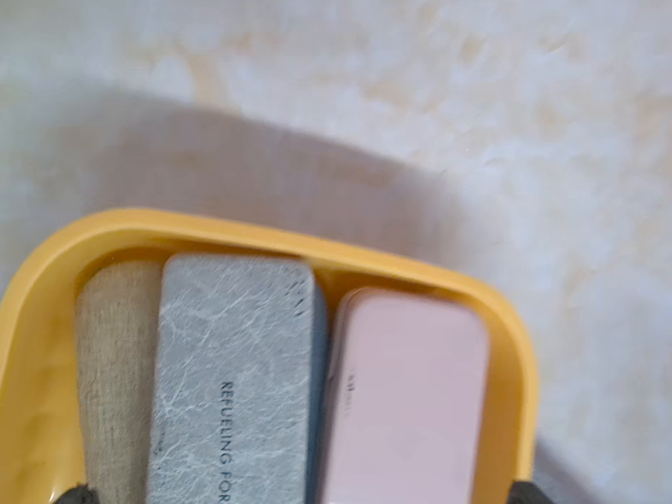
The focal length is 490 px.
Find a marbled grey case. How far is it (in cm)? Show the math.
Location: (242, 317)
Endpoints: (149, 464), (307, 476)
Size in pixels = √((307 - 149)² + (476 - 464)²) = 158 px
Actual size ≈ 6.4 cm
Distance = focal length × actual size / size in pixels = 490 × 6.4 / 158 = 19.8 cm
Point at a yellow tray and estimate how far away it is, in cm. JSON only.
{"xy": [25, 460], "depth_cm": 20.9}
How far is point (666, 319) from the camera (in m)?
0.339
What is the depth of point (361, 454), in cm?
21.3
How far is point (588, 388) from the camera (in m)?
0.321
